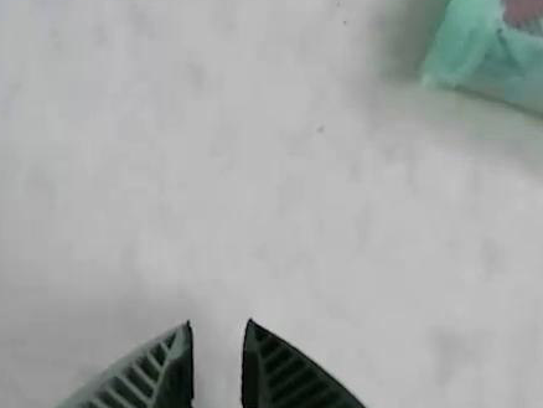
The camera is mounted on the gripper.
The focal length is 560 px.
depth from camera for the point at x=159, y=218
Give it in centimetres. 17.3
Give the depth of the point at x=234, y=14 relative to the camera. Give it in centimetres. 19.5
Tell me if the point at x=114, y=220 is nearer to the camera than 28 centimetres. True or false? true
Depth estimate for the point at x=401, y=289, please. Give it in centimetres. 17.1
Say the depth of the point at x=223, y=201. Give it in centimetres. 17.7
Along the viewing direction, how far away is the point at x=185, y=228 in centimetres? 17.4
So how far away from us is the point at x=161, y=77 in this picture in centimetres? 18.6
